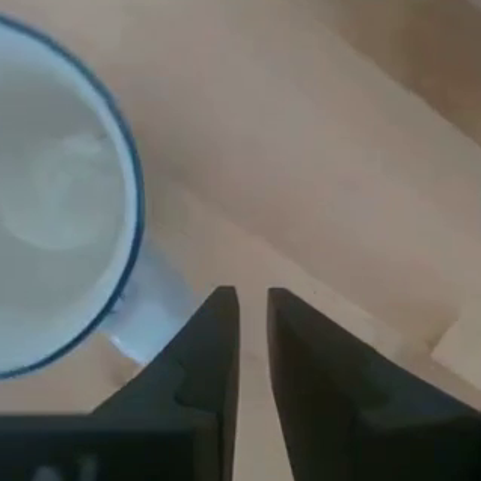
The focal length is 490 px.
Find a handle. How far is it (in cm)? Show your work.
Pixel: (151, 312)
Edge pixels: (128, 355), (173, 267)
Size in the image = √((173 - 128)² + (355 - 267)²) = 99 px
True size ≈ 4.5 cm
Depth = focal length × true size / size in the image = 490 × 4.5 / 99 = 22.3 cm
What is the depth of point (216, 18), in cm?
21.0
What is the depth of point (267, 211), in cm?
22.2
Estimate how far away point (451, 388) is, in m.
0.239
